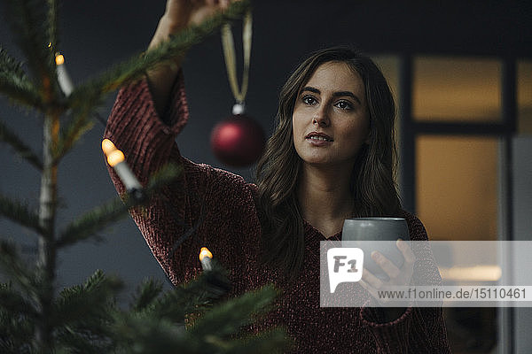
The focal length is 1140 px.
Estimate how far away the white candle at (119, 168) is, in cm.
113.4
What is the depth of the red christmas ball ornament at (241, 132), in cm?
139.9
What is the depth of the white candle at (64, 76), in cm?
98.6
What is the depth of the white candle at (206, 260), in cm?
118.9
